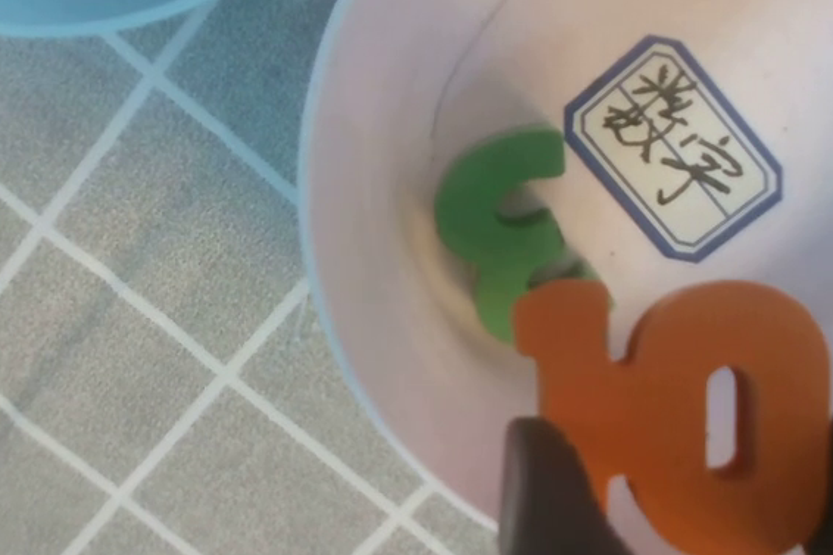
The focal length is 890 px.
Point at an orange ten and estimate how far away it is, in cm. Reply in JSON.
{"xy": [688, 420], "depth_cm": 11.4}
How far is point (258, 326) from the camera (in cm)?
18.5
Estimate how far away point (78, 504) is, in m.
0.20
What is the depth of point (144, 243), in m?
0.18
